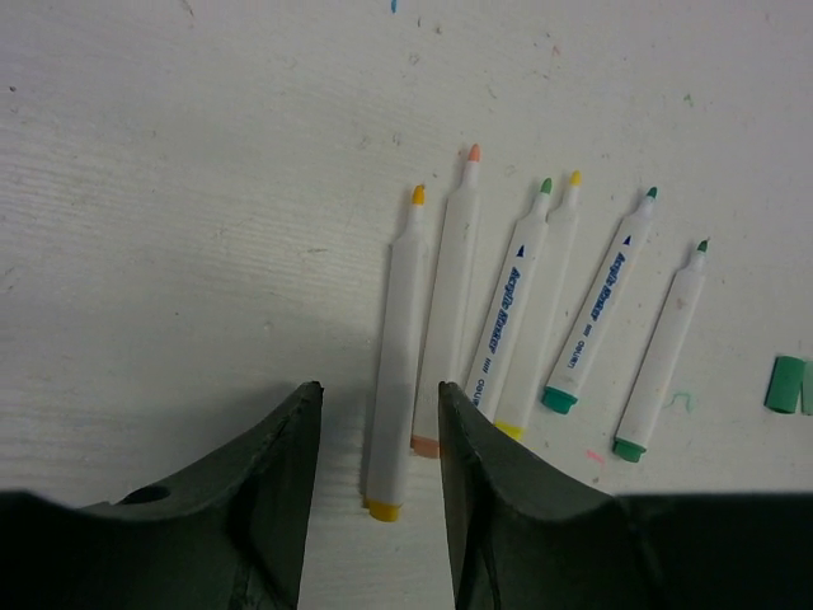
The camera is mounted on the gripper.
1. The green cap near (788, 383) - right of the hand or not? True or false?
true
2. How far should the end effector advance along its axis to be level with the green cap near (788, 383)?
65 millimeters
